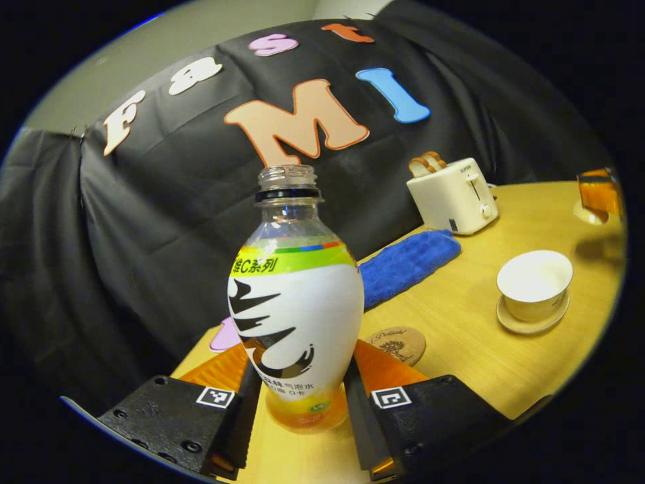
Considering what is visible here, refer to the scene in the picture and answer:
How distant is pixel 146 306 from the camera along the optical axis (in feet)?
1.901

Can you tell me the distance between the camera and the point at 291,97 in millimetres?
557

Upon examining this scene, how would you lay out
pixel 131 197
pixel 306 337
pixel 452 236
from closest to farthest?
pixel 306 337 → pixel 452 236 → pixel 131 197

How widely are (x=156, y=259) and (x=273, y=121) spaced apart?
69.5 centimetres

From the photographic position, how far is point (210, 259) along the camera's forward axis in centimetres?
66.9

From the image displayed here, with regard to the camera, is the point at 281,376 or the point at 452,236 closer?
the point at 281,376

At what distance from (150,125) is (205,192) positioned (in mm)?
471

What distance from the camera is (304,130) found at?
58.9 centimetres

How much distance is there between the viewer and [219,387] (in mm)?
64

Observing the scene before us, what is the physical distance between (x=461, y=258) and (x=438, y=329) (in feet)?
0.709

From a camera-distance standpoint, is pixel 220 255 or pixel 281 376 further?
pixel 220 255

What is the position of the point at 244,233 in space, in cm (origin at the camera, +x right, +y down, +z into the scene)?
(-25.2, -3.1, 66.0)

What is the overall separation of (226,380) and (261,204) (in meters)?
0.094

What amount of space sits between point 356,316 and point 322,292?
0.024 metres

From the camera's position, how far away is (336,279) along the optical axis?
0.078 metres

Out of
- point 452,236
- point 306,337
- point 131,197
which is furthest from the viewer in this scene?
point 131,197

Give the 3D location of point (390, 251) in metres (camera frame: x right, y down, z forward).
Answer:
(0.170, 0.027, 0.514)

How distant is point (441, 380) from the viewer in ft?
0.203

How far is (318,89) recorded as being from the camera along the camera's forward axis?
0.559 metres

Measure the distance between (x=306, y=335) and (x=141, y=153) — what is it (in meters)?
0.961

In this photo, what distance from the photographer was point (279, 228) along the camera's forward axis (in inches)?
3.39

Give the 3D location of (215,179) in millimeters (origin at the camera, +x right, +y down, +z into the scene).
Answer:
(-343, -235, 609)

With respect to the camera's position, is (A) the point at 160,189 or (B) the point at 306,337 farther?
(A) the point at 160,189
